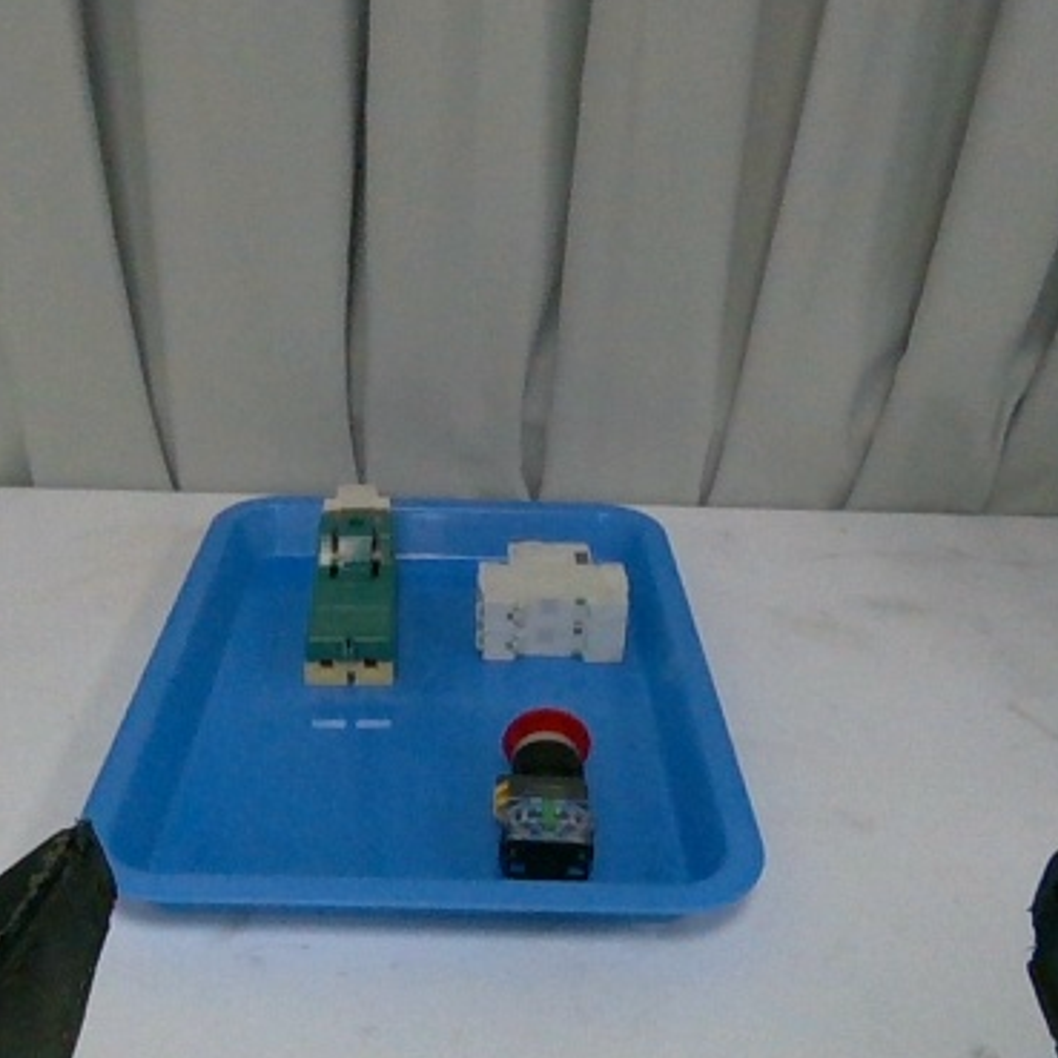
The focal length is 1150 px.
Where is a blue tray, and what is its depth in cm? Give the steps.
Position in the image: (256, 789)
Edges: (132, 700), (720, 713)
Size in pixels = √((720 − 132)² + (713 − 700)²) = 588 px
Real size ≈ 26.1 cm
Depth = focal length × real size / size in pixels = 1150 × 26.1 / 588 = 51.0 cm
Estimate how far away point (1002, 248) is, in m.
0.641
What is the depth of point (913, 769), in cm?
52.8
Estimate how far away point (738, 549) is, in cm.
70.9
